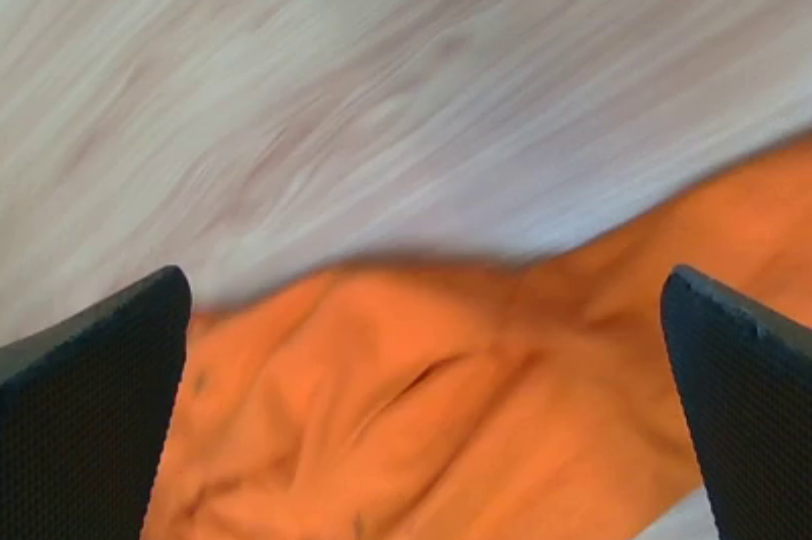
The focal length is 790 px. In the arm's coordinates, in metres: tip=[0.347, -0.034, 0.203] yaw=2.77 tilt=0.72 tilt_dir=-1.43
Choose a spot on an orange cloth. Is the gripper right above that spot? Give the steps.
Orange cloth: pixel (412, 445)
Where the gripper would land: (618, 122)
Error right in the picture ≈ -0.088 m
Error up in the picture ≈ -0.163 m
Picture right, in the arm's axes = (cos(yaw), sin(yaw)) = (cos(2.77), sin(2.77)) = (-0.932, 0.363)
Picture up, in the arm's axes = (-sin(yaw), cos(yaw)) = (-0.363, -0.932)
Move = error right × picture right + error up × picture up = -0.088 × (-0.932, 0.363) + (-0.163) × (-0.363, -0.932) = (0.141, 0.120) m
New position = tip + move = (0.347, -0.034) + (0.141, 0.120) = (0.488, 0.086) m
Distance to move = √(0.141² + 0.120²) = 0.185 m
Lined up (within 0.02 m)? 0.185 ≥ 0.02, so no
